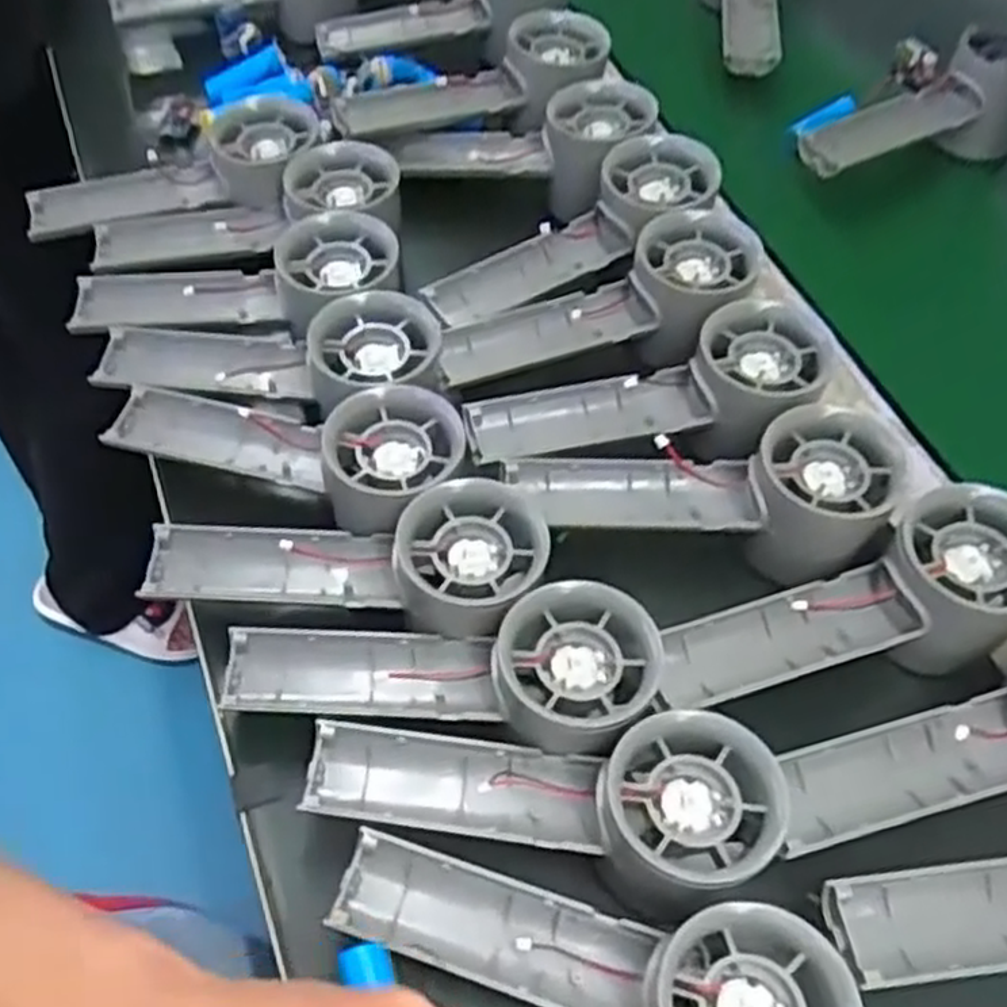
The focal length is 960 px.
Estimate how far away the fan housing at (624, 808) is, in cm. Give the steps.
Edge pixels: (299, 805), (789, 805)
Real size ≈ 16.4 cm
Size in the image = 789 − 299 = 490 px
Depth = focal length × real size ÷ size in the image = 960 × 16.4 ÷ 490 = 32.1 cm
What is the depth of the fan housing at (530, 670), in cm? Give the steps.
Edge pixels: (232, 634), (657, 690)
Real size ≈ 15.4 cm
Size in the image = √((657 − 232)² + (690 − 634)²) = 429 px
Depth = focal length × real size ÷ size in the image = 960 × 15.4 ÷ 429 = 34.5 cm
